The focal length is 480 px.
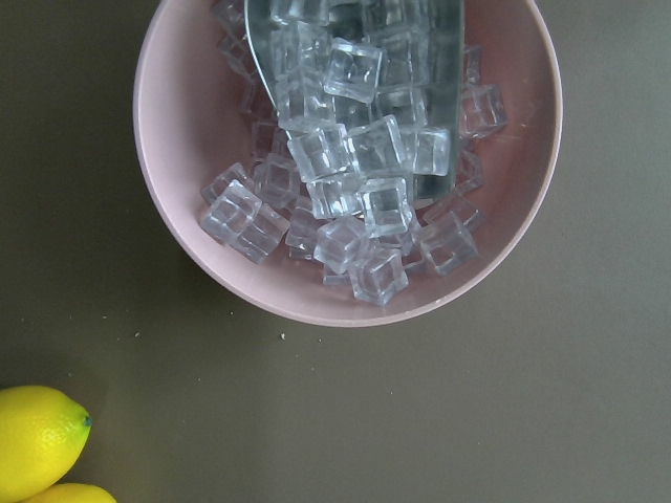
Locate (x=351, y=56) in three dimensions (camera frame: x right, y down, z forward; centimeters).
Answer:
(0.7, -9.1, 22.7)

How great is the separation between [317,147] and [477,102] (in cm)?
9.9

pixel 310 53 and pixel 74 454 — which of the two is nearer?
pixel 310 53

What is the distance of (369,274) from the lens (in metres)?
0.249

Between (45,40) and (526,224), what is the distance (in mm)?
323

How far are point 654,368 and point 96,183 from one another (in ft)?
1.329

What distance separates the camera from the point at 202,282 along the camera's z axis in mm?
331

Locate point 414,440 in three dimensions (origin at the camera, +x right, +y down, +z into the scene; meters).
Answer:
(0.055, 0.134, 0.340)

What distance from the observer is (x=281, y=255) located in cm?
29.0

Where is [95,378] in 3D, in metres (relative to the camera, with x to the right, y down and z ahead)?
(-0.166, 0.089, 0.334)

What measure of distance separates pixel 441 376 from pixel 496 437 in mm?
59

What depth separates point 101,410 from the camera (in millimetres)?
335

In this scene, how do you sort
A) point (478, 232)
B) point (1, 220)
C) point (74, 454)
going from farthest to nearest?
point (1, 220) → point (74, 454) → point (478, 232)

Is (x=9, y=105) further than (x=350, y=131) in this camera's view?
Yes

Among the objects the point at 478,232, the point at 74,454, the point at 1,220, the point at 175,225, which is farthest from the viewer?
the point at 1,220

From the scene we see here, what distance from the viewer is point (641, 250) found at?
0.334m

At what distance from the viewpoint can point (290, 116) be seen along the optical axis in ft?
0.776

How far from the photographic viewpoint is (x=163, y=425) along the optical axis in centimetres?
33.7

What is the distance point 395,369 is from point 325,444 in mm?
72

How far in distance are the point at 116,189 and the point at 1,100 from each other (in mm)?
96

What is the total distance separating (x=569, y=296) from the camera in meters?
0.335

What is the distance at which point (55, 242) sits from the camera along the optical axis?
32.8 cm

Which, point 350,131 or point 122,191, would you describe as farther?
point 122,191
